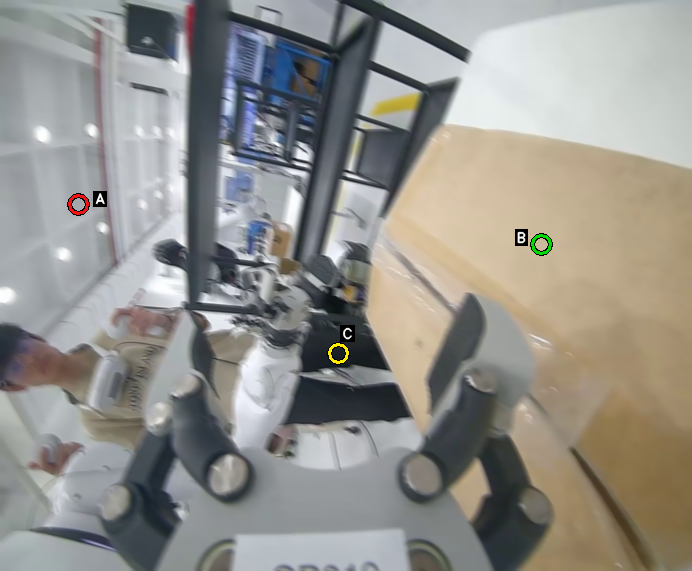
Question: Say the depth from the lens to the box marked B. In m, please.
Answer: 0.152

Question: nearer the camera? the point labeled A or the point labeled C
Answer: point labeled C

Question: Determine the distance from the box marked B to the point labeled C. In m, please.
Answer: 0.832

